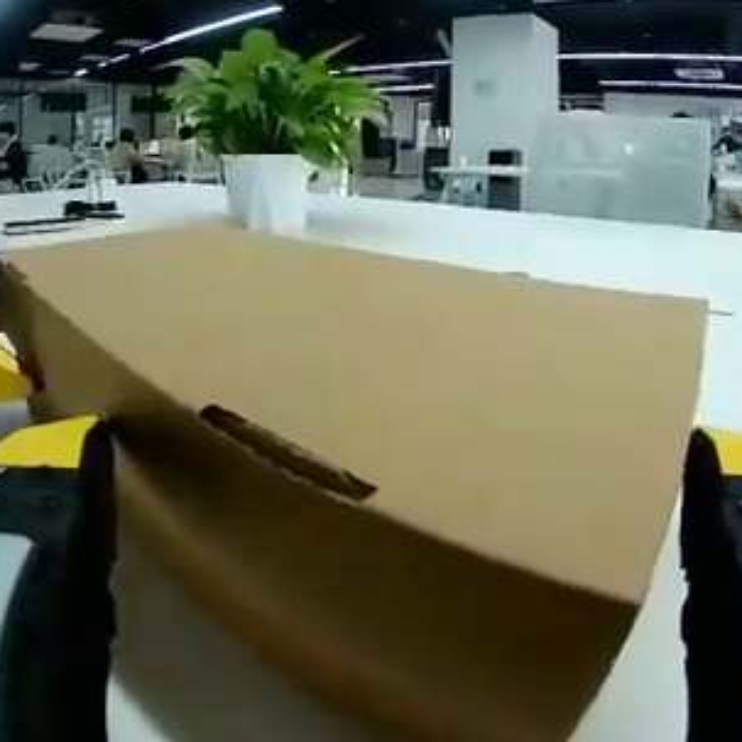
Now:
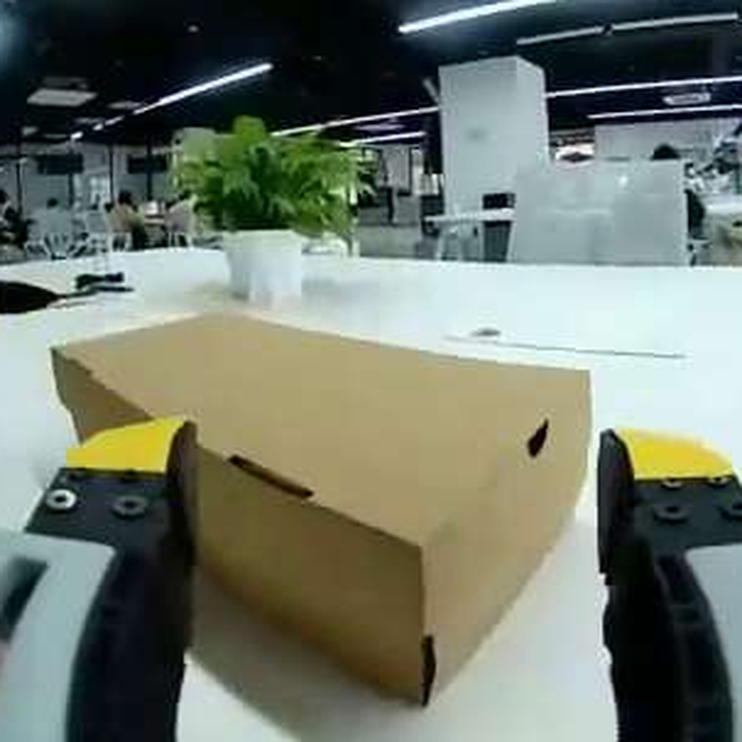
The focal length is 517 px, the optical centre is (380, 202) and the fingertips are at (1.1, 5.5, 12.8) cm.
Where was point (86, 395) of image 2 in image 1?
[52, 332]
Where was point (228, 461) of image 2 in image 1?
[200, 416]
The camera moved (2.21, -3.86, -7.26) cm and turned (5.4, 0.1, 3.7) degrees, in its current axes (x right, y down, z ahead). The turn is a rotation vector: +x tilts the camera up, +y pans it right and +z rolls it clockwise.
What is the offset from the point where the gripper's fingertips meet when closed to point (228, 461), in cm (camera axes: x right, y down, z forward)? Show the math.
Match in image 1: (200, 416)
Lens distortion: too large to triangulate
Depth ≈ 16.1 cm
Right of the camera ≈ -5.4 cm
Down from the camera ≈ 9.2 cm
Offset = (right, down, depth) − fingertips = (-5.4, 9.2, 16.1) − (1.1, 5.5, 12.8) = (-6.5, 3.7, 3.3) cm
Would the fingertips close on that exact spot? no
